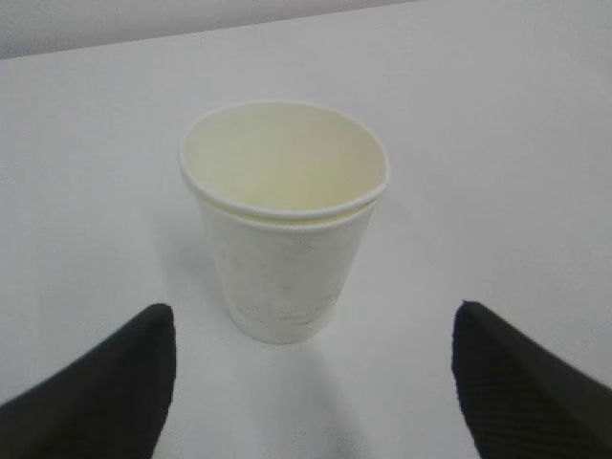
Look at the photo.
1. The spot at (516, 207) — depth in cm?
28.8
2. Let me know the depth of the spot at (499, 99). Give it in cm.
38.2
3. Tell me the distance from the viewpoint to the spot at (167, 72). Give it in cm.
39.2
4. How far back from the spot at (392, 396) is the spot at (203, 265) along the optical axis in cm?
4.7
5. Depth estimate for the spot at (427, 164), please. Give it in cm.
31.6
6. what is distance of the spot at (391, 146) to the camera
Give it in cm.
33.0
